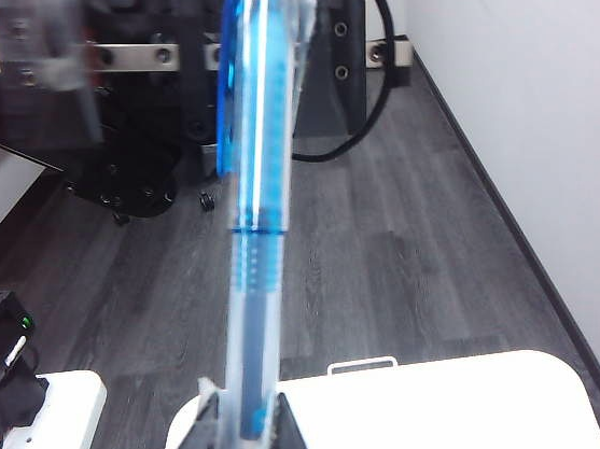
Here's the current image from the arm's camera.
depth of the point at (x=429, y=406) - 55.1 cm
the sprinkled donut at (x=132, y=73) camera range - no sprinkled donut visible
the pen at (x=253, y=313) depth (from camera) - 10.1 cm
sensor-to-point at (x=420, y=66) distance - 290.4 cm
